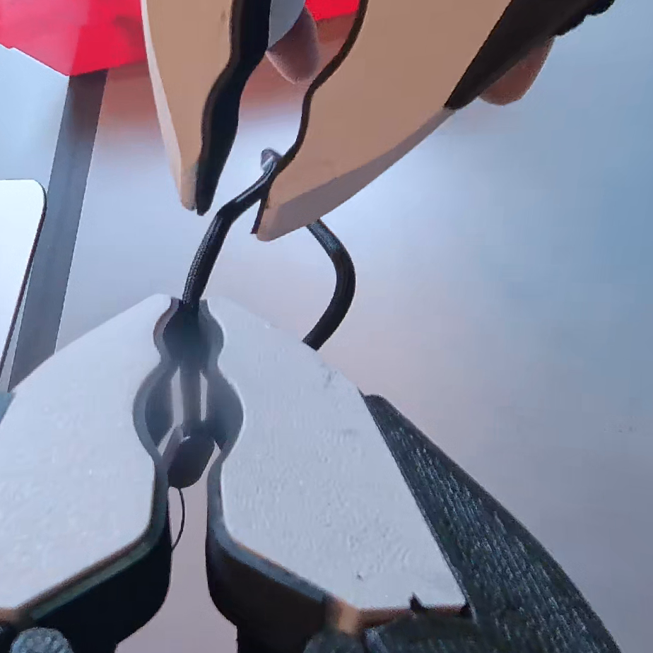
### Could you estimate how far the pale grey table located at (x=614, y=398) is from the camera?
[a] 234 mm
[b] 118 mm
a

### Depth estimate for point (x=618, y=126), please.
[a] 121 mm
[b] 255 mm
b

### At what distance from the camera does point (x=444, y=143) appear?
[a] 447 mm
[b] 284 mm
[c] 180 mm
[d] 704 mm
b

### What's the z-distance of point (x=466, y=634) from the camera?
[a] 111 mm
[b] 66 mm
b

### Point (x=531, y=281) and point (x=547, y=560): which of them is farther from the lens?
[a] point (x=531, y=281)
[b] point (x=547, y=560)
a

### How far away from the viewer does point (x=71, y=622) sit?
[a] 116 mm
[b] 60 mm
b

